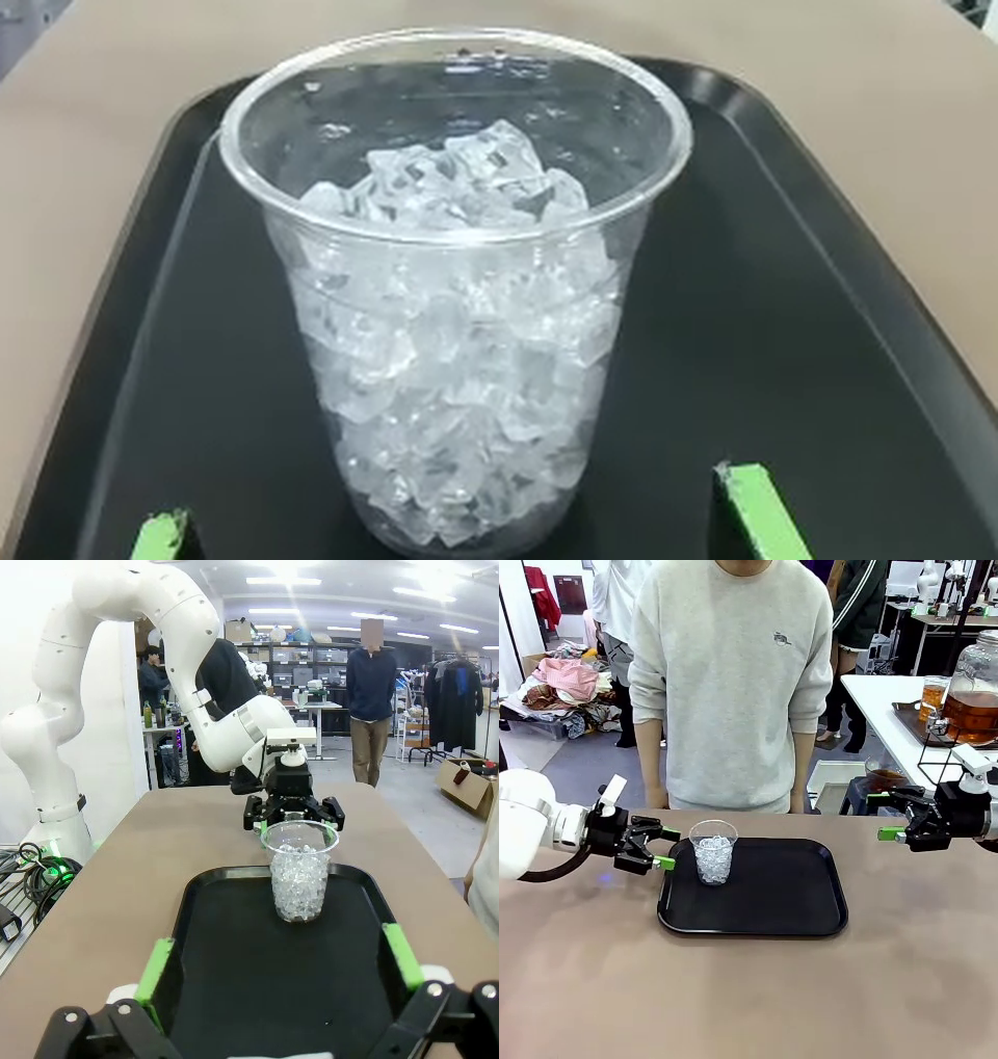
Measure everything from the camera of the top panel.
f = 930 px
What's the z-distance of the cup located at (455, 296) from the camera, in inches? 6.5 inches
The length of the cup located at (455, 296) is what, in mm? 111 millimetres
